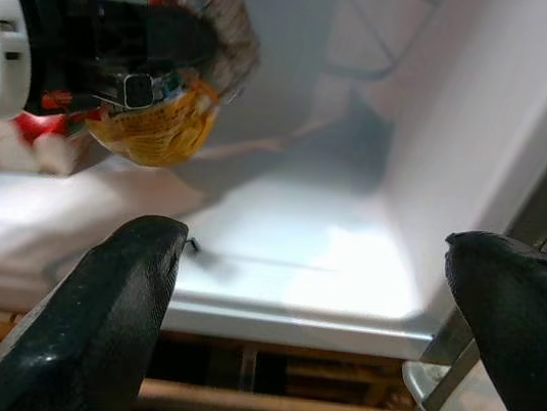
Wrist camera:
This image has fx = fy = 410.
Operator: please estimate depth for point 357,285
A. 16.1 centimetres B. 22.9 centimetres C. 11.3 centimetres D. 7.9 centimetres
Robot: B
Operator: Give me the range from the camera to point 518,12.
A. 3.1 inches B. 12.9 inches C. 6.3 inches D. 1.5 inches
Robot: C
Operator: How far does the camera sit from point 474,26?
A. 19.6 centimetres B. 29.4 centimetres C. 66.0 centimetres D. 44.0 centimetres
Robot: A
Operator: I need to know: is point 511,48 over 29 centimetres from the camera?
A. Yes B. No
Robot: B
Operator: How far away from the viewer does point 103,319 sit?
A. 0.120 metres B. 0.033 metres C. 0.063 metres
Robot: C
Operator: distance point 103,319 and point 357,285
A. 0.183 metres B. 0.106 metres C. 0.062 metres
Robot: A
